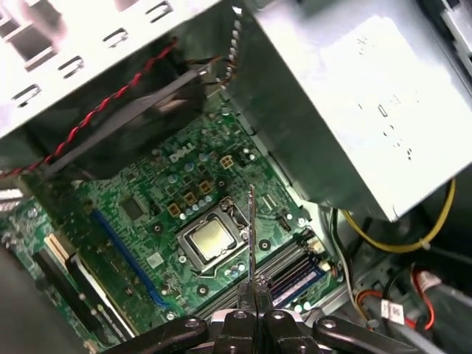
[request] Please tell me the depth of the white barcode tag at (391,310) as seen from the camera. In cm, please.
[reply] Approx. 22.8 centimeters.
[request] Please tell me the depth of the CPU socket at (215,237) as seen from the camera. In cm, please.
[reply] Approx. 28.0 centimeters.
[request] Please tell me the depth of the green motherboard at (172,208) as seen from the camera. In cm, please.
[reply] Approx. 27.8 centimeters.
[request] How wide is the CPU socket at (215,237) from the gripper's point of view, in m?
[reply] Approx. 0.066 meters.
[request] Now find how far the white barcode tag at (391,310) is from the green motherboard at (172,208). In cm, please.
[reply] Approx. 20.4 centimeters.
